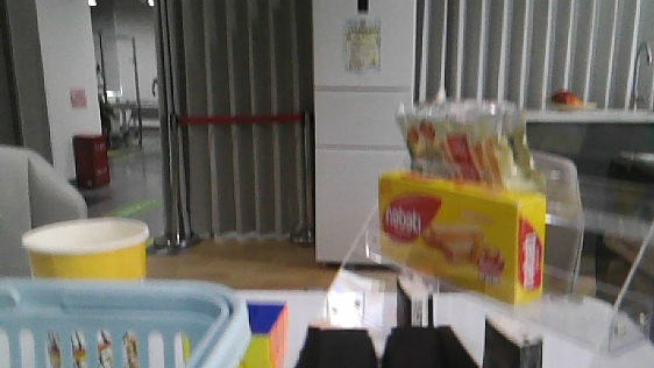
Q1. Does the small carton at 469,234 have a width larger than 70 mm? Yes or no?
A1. yes

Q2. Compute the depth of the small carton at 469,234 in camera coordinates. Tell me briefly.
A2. Around 526 mm.

